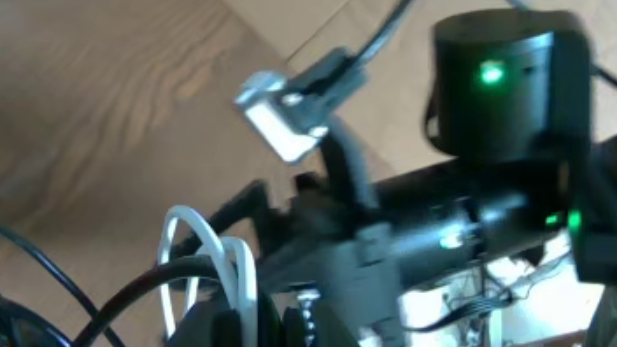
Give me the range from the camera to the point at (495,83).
25.4 cm.
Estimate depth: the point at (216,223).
32.4 cm.
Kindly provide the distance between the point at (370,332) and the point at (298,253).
5.2 cm.
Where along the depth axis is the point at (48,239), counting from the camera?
46.0 cm.
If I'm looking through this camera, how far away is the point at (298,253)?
23.1 cm.
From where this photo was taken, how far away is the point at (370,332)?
25.2 cm.
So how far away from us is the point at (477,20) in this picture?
27.9 cm.
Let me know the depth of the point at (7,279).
42.0 cm.
